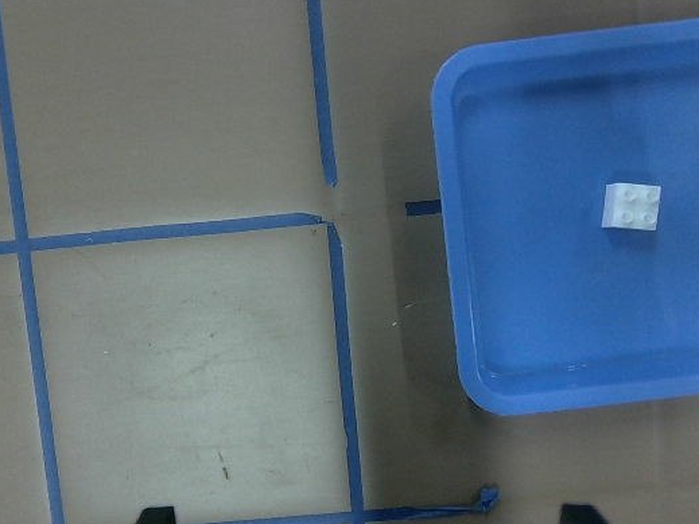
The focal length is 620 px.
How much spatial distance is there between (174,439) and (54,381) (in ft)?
0.344

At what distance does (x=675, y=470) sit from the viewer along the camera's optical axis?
1.621ft

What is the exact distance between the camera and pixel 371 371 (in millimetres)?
486

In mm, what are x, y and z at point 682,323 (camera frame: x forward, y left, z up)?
(489, -255, -48)

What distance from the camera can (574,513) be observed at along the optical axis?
13.9 centimetres

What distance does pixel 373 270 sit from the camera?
482 mm

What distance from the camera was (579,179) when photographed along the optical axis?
48.3cm

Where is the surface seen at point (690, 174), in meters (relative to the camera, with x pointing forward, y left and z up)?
(0.484, -0.256, 0.066)

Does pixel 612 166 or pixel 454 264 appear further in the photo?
pixel 612 166

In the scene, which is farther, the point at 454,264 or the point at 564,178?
the point at 564,178

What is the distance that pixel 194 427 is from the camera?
0.484 m

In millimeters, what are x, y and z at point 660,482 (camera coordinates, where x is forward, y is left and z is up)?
(494, -244, -174)

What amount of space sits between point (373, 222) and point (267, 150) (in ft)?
0.322

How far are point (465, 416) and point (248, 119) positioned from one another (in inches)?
11.19

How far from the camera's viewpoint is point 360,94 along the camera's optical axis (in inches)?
18.77

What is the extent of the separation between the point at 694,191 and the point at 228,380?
15.09 inches

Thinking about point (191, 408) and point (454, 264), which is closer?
point (454, 264)

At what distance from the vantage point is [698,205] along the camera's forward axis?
485mm

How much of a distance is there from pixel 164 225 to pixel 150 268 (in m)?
0.035

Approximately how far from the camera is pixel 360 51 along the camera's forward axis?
0.475 m

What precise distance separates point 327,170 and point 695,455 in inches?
14.30
